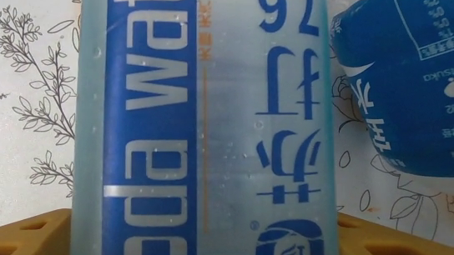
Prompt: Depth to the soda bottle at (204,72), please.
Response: 5.6 cm.

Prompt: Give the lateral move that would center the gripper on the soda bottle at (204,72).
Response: 0.2 cm to the right.

